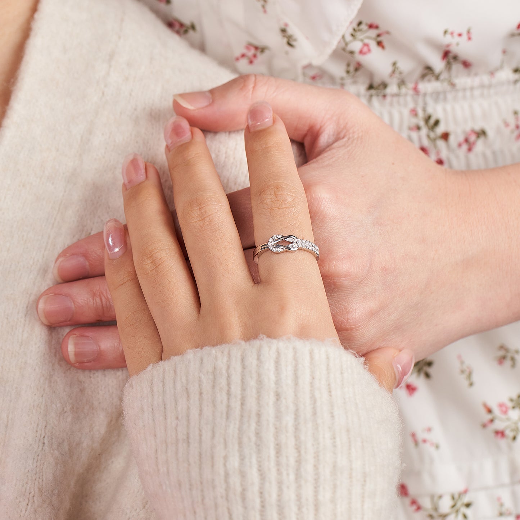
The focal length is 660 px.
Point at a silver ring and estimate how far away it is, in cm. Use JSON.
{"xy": [284, 247], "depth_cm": 21.3}
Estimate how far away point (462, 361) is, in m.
0.293
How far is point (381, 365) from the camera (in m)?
0.238
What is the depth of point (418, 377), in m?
0.295
